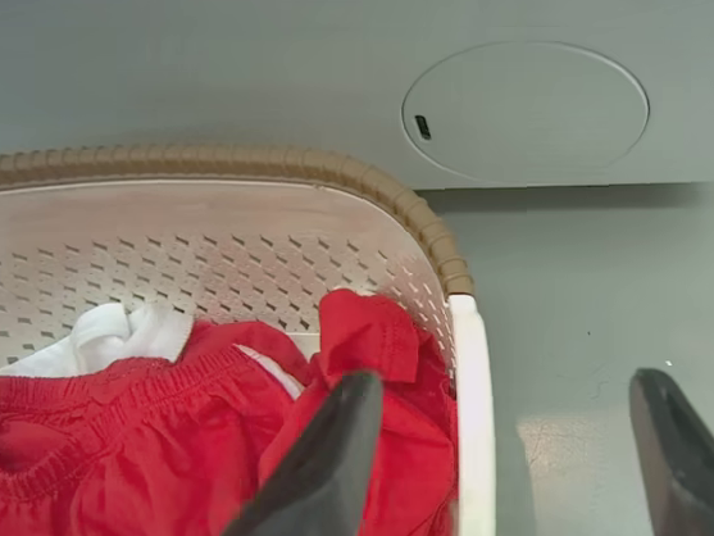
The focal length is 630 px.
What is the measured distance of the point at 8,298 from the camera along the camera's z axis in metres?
0.341

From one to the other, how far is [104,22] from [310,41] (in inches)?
2.95

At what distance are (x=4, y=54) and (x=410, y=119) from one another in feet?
0.530

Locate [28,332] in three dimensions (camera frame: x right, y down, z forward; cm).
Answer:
(-16.0, 3.5, 36.3)

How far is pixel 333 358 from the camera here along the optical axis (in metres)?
0.270

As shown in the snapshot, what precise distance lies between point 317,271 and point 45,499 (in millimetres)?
161

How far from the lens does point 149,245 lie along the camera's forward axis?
300 millimetres

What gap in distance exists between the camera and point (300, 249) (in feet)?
0.903

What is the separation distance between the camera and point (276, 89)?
11.78 inches

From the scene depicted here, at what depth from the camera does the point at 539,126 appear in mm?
294

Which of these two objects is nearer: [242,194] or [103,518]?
[242,194]

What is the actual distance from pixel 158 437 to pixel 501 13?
21.8cm

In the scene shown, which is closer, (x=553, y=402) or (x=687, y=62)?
(x=687, y=62)

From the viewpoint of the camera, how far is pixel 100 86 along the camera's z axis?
12.45 inches

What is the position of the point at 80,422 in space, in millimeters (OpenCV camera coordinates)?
(-127, 74, 329)

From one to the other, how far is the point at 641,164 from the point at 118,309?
0.268m

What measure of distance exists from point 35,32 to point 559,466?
287mm

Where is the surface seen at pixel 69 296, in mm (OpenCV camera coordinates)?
(-133, 16, 344)

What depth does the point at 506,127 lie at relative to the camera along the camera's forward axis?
0.975 ft

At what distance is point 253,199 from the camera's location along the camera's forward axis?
0.253 meters
